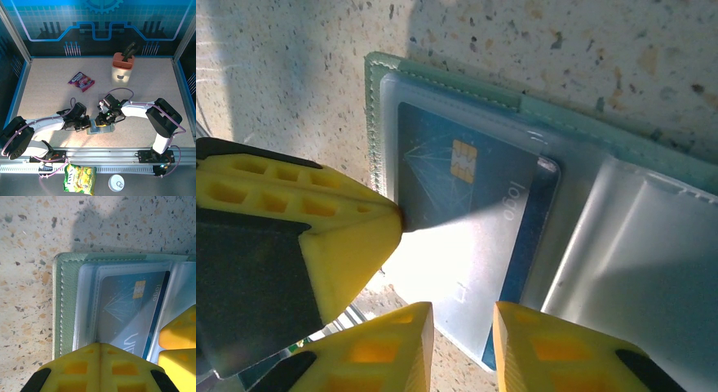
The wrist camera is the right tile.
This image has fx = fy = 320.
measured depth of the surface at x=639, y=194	63 mm.
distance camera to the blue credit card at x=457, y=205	97 mm.
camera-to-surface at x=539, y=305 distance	91 mm.
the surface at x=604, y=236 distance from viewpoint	71 mm.
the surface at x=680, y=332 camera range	68 mm.
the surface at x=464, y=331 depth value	119 mm.
